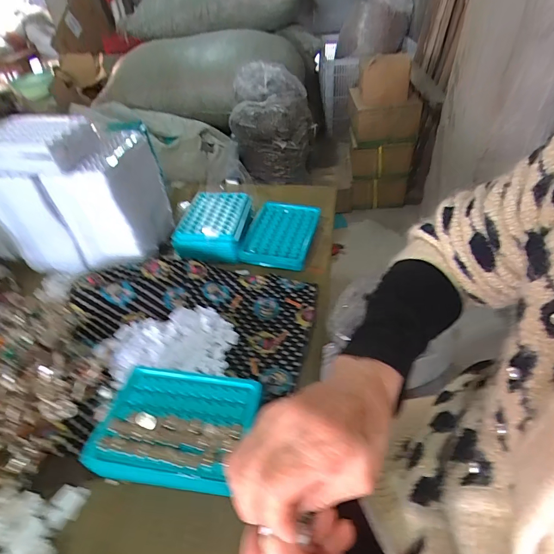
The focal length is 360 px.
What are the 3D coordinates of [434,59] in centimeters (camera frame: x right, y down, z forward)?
(95.6, -132.3, 220.5)

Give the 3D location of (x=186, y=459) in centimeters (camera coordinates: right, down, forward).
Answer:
(-7.3, 14.7, 29.3)

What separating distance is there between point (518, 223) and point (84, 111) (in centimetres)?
184.1

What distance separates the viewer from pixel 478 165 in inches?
46.14

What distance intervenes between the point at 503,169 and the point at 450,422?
3.701 feet

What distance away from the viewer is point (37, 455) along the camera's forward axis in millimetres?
335

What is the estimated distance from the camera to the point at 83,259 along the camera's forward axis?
0.520 metres

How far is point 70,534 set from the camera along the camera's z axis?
11.58 inches

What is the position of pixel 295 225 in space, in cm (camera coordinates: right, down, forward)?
(3.0, -8.1, 57.0)

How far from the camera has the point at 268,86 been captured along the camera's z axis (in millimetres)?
1720

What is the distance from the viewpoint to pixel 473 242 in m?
0.312

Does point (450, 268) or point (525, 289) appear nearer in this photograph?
point (525, 289)

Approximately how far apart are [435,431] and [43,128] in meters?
0.553

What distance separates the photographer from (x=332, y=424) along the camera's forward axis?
202 millimetres

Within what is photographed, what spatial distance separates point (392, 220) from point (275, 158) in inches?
26.77

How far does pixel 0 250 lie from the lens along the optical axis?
1.873 ft

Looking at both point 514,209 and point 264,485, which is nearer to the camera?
point 264,485

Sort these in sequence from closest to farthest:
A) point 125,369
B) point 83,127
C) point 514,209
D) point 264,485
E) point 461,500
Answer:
point 264,485 < point 461,500 < point 514,209 < point 125,369 < point 83,127

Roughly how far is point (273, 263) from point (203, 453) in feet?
0.920

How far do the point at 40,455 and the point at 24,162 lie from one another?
0.318 metres

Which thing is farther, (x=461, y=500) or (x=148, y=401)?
(x=148, y=401)

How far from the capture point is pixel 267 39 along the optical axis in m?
2.111

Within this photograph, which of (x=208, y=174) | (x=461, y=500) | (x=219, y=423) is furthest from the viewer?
(x=208, y=174)
